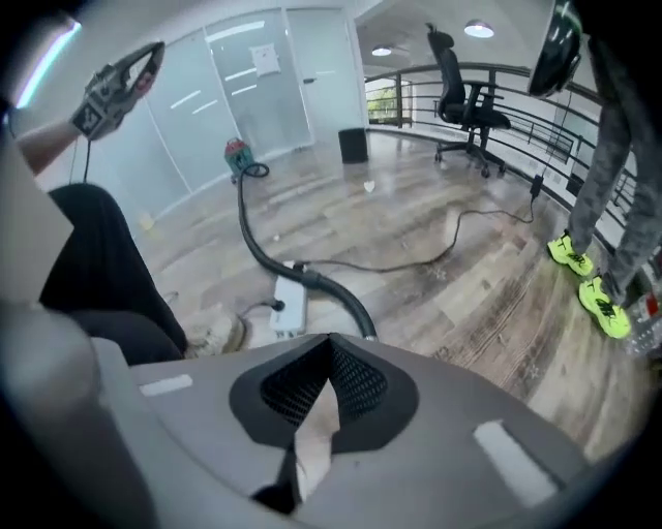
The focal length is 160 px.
depth of the black bin About 1.039 m
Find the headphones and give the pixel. Not in this picture
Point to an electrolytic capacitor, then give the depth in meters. Not in this picture
